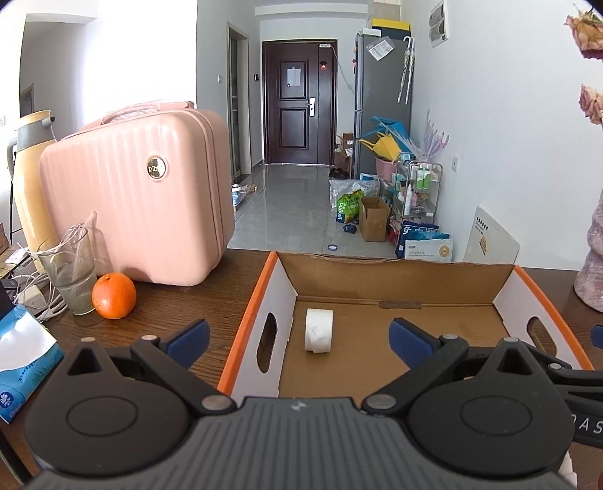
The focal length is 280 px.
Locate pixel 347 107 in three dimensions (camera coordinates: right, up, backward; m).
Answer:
(0.745, 2.275, -3.997)

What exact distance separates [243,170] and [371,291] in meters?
3.78

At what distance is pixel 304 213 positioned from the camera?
2687 millimetres

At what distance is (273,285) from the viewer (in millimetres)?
295

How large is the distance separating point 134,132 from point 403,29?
304.0cm

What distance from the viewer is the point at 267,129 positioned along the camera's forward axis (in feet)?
14.22

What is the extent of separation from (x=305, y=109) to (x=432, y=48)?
2758mm

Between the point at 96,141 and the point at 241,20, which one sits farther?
the point at 241,20

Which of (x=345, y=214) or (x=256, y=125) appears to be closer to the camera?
(x=345, y=214)

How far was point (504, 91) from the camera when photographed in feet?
2.77

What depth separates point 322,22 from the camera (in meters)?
3.27

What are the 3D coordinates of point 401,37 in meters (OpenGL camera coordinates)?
(1.012, 2.146, -2.081)

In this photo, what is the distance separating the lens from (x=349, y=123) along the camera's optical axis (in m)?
4.12

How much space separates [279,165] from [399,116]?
94.74 inches

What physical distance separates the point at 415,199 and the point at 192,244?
1.75m

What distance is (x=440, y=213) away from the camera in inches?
68.76

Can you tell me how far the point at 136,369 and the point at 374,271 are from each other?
0.952 ft

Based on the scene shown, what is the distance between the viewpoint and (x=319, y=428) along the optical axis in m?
0.05

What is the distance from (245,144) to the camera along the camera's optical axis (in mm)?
3669

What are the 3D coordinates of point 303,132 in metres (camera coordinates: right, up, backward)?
(0.051, 1.921, -4.292)

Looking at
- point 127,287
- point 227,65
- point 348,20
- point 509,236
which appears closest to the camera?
point 127,287

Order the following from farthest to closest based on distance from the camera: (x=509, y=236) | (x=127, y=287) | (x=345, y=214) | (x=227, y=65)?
(x=227, y=65) > (x=345, y=214) > (x=509, y=236) > (x=127, y=287)

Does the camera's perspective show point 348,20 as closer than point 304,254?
No
